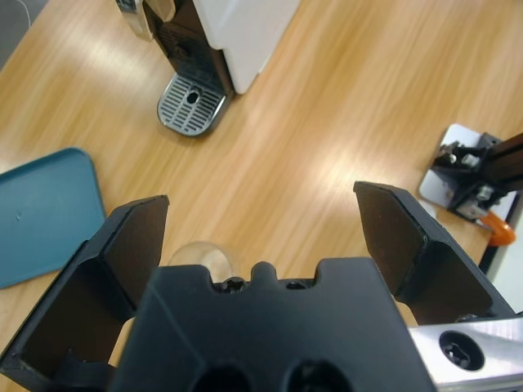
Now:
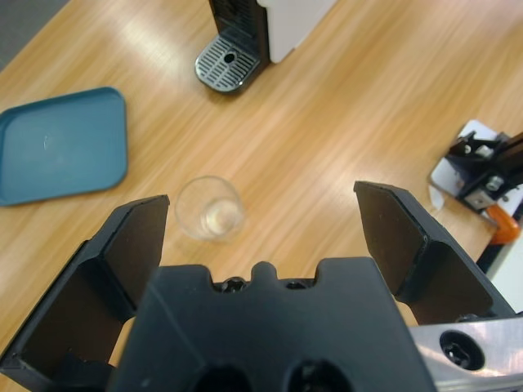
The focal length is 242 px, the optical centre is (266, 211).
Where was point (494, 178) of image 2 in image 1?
[484, 188]
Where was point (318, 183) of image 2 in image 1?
[307, 215]
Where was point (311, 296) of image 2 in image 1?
on the gripper
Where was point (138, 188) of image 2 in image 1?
hidden
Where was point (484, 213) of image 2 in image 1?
[477, 221]
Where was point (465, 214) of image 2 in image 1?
[458, 223]
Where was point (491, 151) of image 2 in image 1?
[477, 160]
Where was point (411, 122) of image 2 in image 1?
[391, 136]
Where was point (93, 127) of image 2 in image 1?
[64, 193]
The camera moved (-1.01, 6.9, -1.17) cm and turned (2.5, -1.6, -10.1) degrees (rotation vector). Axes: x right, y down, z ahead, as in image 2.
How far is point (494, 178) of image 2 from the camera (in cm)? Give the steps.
Match in image 1: (484, 188)
Lens distortion: small
Without the rotation = (484, 188) rotated by (-2.5, 1.6, 10.1) degrees = (496, 238)
Shift in y = 238 - 178 = 60 px
Pixels from centre = 238 - 211 = 27 px
Depth = (focal length * move down - pixels from centre * move ahead) / shift = (242 * 6.9 - 27 * (-1.17)) / 60 = (1669.8 - (-31.59)) / 60 = 1701.39 / 60 = 28.4 cm
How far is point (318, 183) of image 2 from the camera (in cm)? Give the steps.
Match in image 1: (307, 215)
Lens distortion: small
Without the rotation = (307, 215) rotated by (-2.5, 1.6, 10.1) degrees = (312, 233)
Shift in y = 233 - 183 = 50 px
Pixels from centre = 233 - 211 = 22 px
Depth = (focal length * move down - pixels from centre * move ahead) / shift = (242 * 6.9 - 22 * (-1.17)) / 50 = (1669.8 - (-25.74)) / 50 = 1695.54 / 50 = 33.9 cm
